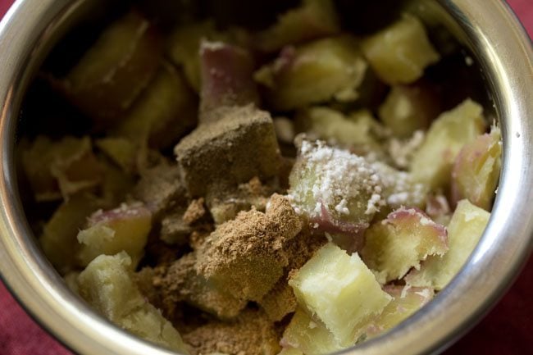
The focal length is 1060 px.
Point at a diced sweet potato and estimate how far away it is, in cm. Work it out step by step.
Pixel: (115, 69)
Endpoints: (84, 111), (148, 22)
Apparent span = √((148 − 84)² + (111 − 22)²) = 110 px
Physical span ≈ 3.2 cm
Depth = focal length × physical span / apparent span = 1060 × 3.2 / 110 = 30.8 cm
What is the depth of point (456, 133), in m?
0.297
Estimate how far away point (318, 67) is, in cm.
30.7
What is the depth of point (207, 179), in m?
0.279
